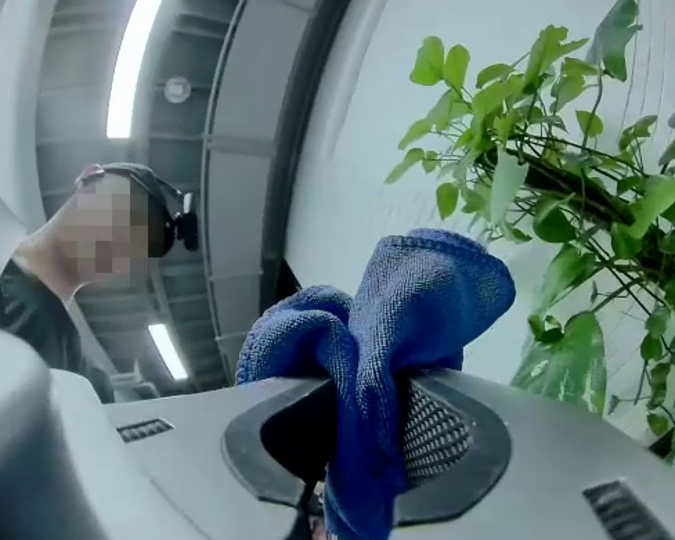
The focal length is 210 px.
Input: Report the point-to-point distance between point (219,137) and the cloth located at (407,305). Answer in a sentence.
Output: The estimated distance from the cloth located at (407,305) to point (219,137) is 2.20 m.
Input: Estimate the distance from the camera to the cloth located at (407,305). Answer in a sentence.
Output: The range from the camera to the cloth located at (407,305) is 0.09 m.
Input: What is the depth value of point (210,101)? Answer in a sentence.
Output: The distance from the camera to point (210,101) comes out to 1.41 m.
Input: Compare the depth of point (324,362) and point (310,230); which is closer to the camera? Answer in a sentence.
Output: In this photo, of point (324,362) and point (310,230), the one closer to the camera is point (324,362).
